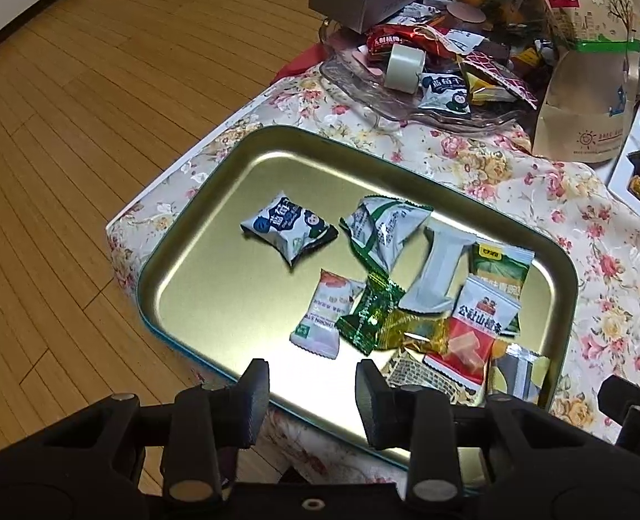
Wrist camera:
The estimated depth of pixel column 81, row 137 from the camera is 792 millimetres.
Seen from the camera, pixel column 352, row 196 lies at a depth of 345 millimetres.
From the look of it, pixel column 532, row 126 is 361 millimetres from the camera.
